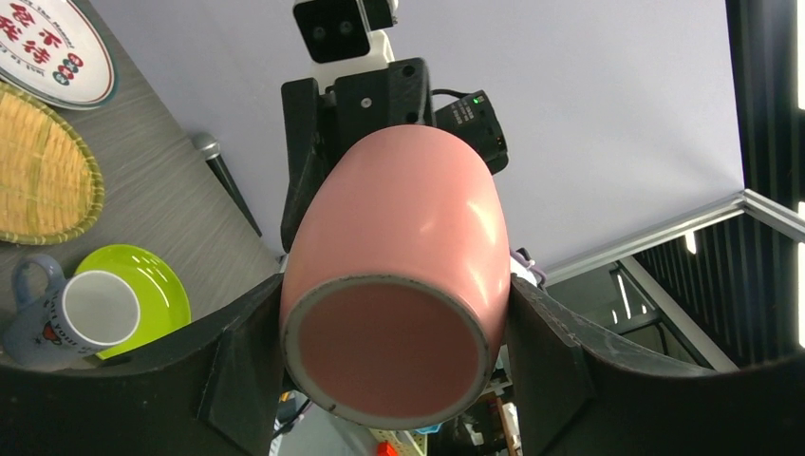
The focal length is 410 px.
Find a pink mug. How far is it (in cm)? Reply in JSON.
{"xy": [395, 284], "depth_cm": 10.0}
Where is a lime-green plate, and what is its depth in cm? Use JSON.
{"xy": [124, 260], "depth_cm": 47.9}
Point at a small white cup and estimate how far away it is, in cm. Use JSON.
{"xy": [74, 322], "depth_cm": 32.7}
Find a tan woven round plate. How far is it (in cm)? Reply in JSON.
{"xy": [51, 180], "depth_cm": 43.7}
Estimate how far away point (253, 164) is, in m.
0.793
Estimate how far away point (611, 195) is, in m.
0.837
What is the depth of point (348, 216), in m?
0.114
